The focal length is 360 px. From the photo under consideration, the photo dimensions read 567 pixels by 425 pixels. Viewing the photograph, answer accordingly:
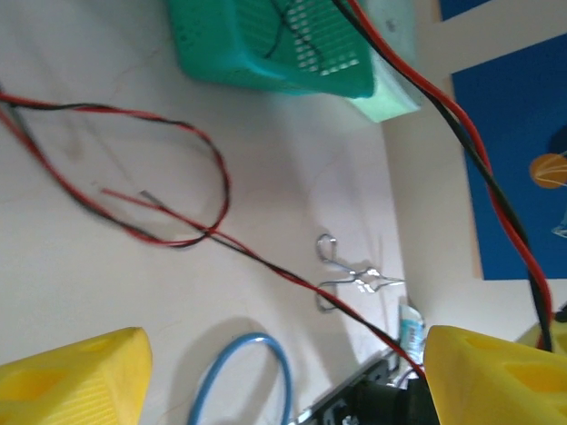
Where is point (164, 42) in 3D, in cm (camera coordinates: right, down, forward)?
(-11.5, -16.4, 34.0)

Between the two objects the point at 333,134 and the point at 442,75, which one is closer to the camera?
the point at 333,134

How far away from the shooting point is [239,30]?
267mm

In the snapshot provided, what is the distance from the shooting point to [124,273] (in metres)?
0.280

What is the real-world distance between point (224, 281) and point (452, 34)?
2.243 feet

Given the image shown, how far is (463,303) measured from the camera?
2.340 ft

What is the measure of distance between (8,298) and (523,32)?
2.722ft

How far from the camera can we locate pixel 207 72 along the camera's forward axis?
336 mm

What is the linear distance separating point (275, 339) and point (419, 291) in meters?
0.475

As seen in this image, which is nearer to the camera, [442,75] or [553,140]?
[553,140]

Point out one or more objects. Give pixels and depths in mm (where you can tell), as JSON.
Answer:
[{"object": "clip", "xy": [353, 272], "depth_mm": 554}, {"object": "tube", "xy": [254, 337], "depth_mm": 370}, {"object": "cables", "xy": [462, 141]}, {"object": "green basket", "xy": [263, 57]}, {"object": "table", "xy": [99, 267], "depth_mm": 266}]

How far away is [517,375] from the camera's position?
0.234ft

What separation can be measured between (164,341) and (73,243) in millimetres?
110

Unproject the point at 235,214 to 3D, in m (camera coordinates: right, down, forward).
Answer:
(-0.051, 0.002, 0.381)

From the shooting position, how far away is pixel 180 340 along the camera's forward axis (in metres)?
0.310

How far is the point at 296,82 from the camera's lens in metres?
0.319

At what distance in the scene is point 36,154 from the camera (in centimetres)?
24.2

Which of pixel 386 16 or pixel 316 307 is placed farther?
pixel 386 16
